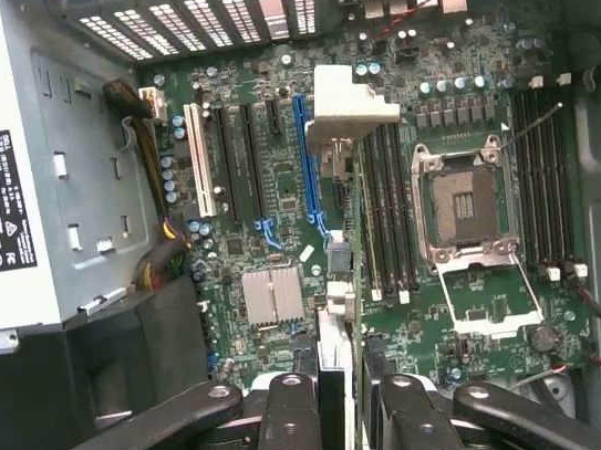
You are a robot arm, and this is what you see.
3D distance between the open CPU socket at (464, 205) and the motherboard at (269, 182) ... 153 mm
depth of the open CPU socket at (464, 205) ... 335 mm
true distance point (219, 135) to point (196, 69) ... 56 mm
depth reading for the motherboard at (269, 182) ... 343 mm
